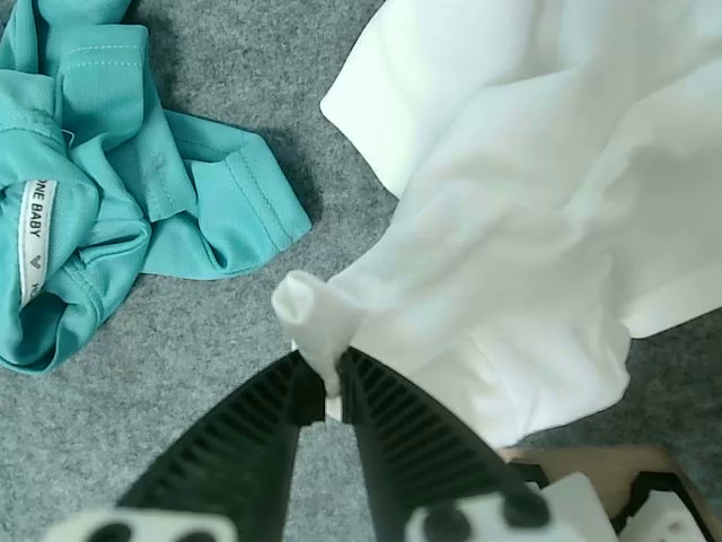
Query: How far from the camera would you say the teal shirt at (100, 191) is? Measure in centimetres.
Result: 19.2 cm.
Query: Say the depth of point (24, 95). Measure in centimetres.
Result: 18.4 cm.
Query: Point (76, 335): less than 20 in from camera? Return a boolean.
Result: True
